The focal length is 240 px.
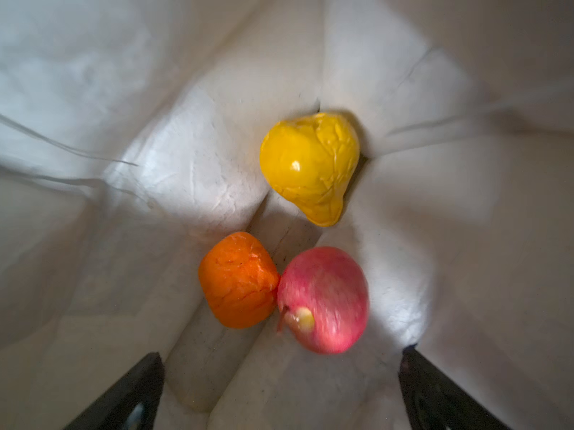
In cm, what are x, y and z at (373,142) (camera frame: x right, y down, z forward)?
(6.4, -5.0, 18.5)

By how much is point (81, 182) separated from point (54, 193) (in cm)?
1.3

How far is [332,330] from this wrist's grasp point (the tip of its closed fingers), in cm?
4.1

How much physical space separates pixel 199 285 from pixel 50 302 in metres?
0.099

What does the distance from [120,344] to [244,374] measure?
3.99 inches

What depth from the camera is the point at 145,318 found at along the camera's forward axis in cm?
19.2

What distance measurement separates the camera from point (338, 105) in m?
0.176

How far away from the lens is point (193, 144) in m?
0.154

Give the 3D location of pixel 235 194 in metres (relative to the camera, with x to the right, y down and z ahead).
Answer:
(-0.040, -0.014, 0.187)

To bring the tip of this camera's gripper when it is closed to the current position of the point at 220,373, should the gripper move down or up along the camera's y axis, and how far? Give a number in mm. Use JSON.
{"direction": "down", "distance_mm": 75}

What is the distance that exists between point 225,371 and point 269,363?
6.4 cm

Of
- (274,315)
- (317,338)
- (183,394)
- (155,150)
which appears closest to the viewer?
(317,338)

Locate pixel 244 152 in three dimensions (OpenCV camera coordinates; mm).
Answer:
(-30, -41, 174)

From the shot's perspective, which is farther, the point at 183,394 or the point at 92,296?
the point at 183,394

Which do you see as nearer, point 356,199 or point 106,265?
point 106,265

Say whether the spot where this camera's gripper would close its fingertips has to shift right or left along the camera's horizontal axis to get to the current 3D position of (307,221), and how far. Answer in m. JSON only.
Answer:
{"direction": "right", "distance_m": 0.024}

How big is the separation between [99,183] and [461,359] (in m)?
0.219

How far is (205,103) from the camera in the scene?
0.144 meters

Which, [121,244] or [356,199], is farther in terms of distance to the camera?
[356,199]

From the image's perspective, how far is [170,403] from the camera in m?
0.198

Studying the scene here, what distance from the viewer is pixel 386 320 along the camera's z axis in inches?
6.78

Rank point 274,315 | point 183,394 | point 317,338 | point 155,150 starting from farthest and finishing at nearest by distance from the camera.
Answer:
point 183,394, point 274,315, point 155,150, point 317,338

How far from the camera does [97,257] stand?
155 mm

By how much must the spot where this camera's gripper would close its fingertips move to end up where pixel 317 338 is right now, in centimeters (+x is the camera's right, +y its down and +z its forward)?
(2.1, 0.6, 3.2)

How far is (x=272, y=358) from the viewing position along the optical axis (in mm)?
162

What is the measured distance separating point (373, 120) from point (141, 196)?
6.44 inches

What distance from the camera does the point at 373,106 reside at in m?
0.160
